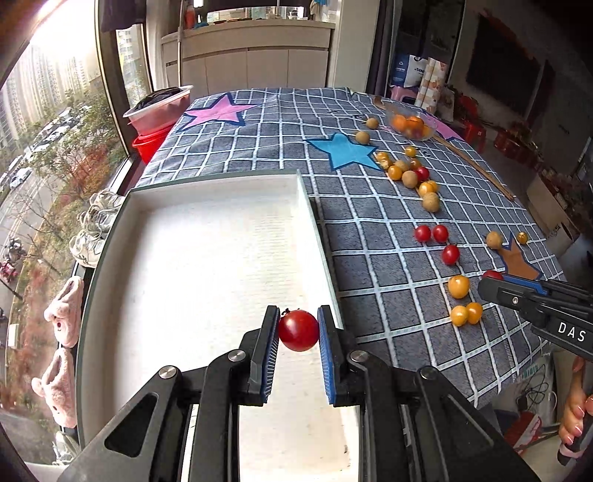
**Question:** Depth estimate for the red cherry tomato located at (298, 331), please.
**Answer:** 4.2 inches

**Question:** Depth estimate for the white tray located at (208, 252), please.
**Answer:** 8.2 inches

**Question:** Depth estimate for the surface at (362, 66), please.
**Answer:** 45.9 inches

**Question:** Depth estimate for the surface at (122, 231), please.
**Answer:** 7.8 inches

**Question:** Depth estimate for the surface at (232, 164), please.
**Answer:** 11.6 inches

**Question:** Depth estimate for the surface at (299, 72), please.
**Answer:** 49.5 inches

